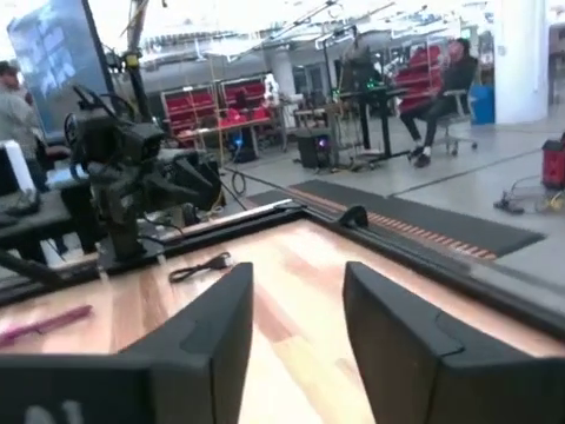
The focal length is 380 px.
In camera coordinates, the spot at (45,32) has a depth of 112 centimeters.
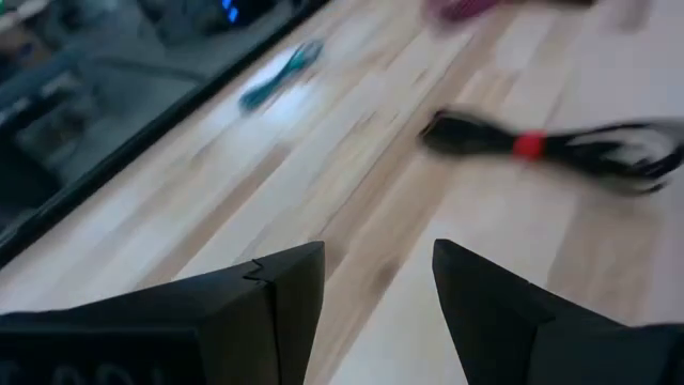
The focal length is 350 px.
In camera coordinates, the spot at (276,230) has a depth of 32 centimeters.
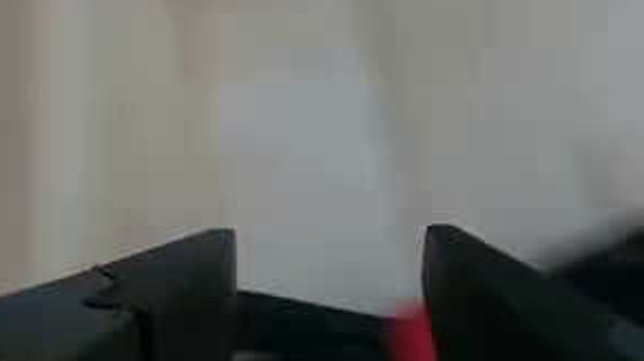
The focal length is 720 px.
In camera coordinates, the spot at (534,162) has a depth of 18 centimeters.
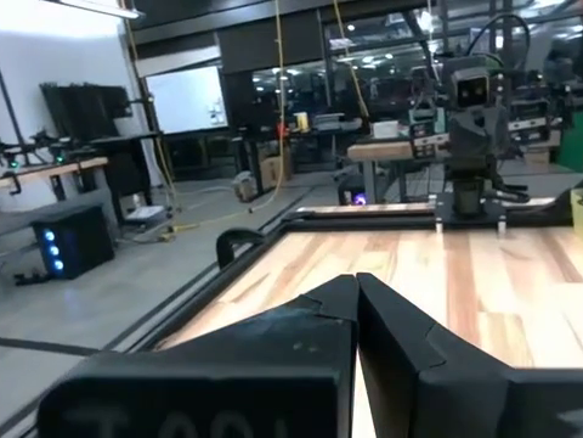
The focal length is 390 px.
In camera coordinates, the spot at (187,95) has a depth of 461 centimeters.
